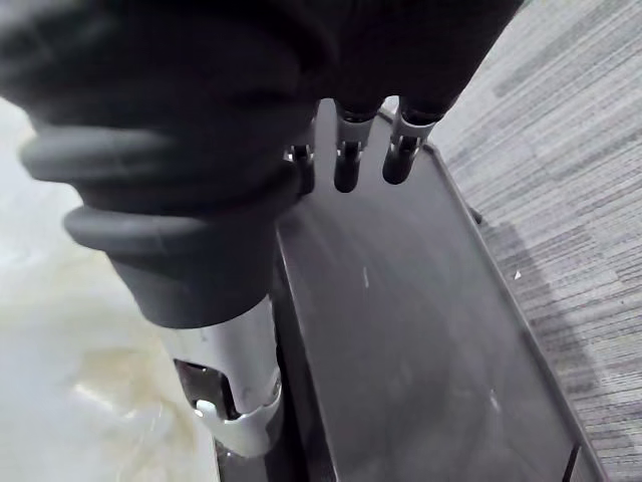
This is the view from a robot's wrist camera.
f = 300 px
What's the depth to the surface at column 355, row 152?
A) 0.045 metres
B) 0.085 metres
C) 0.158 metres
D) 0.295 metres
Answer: C
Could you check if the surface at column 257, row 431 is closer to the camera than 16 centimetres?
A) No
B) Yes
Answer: B
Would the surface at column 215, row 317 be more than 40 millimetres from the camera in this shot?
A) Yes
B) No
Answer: A
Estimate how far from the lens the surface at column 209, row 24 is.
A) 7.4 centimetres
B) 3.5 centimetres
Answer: B
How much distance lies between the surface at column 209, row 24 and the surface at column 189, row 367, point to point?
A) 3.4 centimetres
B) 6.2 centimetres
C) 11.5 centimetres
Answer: B
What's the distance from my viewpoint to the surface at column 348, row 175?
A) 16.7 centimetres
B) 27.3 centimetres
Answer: A
